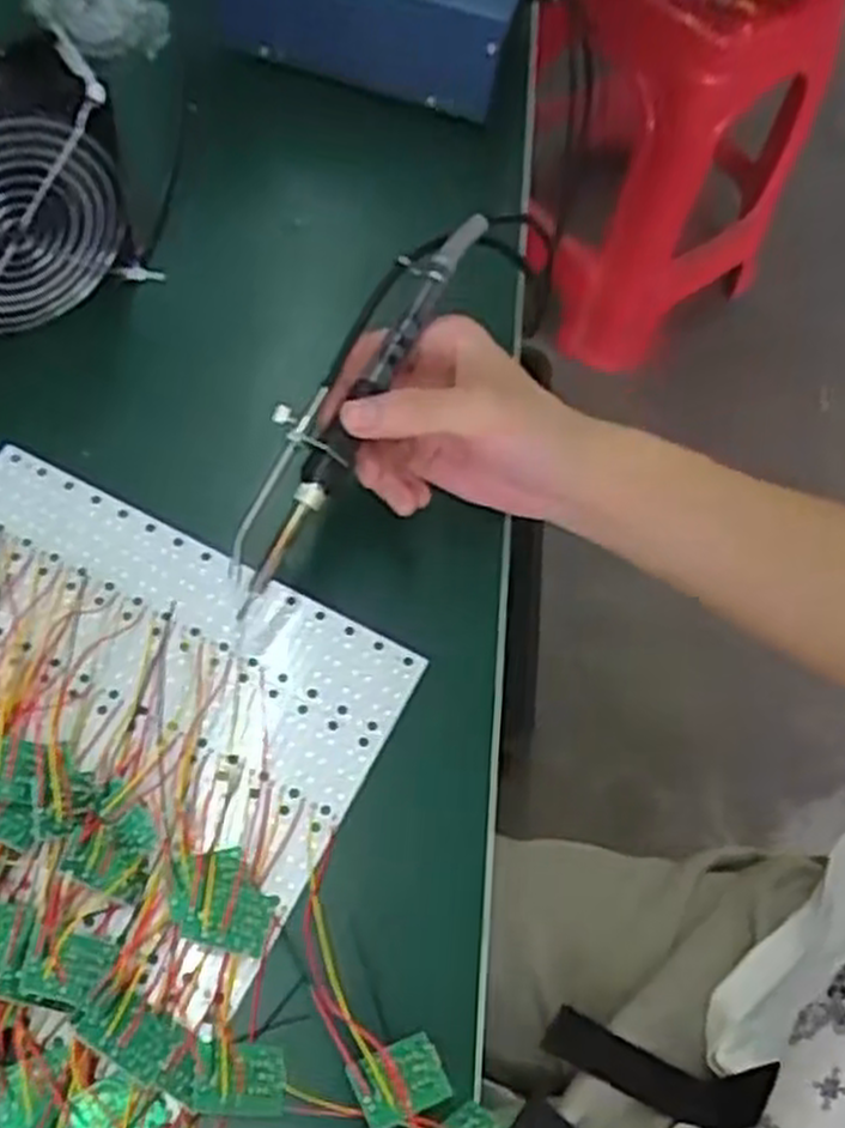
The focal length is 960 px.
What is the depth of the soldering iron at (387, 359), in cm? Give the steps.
Opposite edges: (473, 214), (240, 618)
Physical span across the view ~ 21.3 cm
Span in pixels = sqrt((473 - 240)**2 + (618 - 214)**2) = 466 px
Distance from the camera = focal length * physical span / span in pixels = 960 * 21.3 / 466 = 43.9 cm
